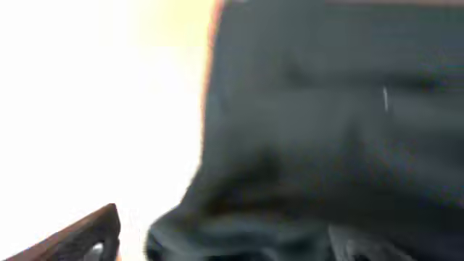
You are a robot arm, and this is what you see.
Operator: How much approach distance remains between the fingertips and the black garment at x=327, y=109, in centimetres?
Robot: About 6.2 cm.
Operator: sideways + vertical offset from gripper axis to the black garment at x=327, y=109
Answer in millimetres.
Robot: 58 mm to the right, then 24 mm up.
